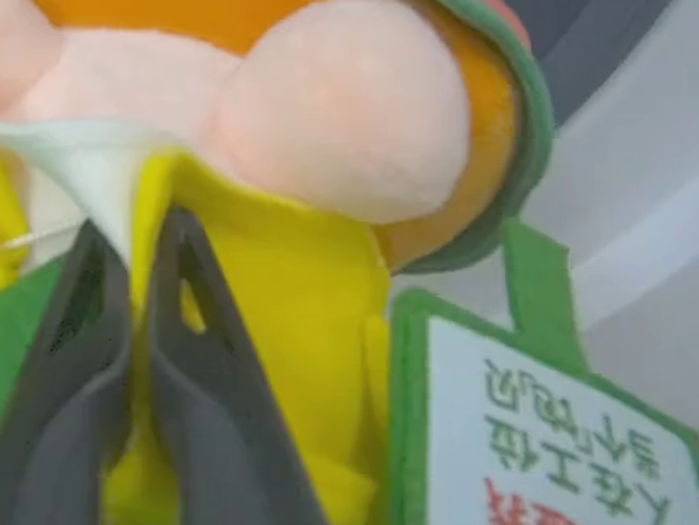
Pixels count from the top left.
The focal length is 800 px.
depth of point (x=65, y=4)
around 4.9 inches
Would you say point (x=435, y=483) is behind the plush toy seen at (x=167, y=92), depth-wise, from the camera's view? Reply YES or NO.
NO
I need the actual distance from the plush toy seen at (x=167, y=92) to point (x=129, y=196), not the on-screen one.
around 0.9 inches
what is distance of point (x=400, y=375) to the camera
around 4.0 inches
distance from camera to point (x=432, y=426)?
around 3.9 inches
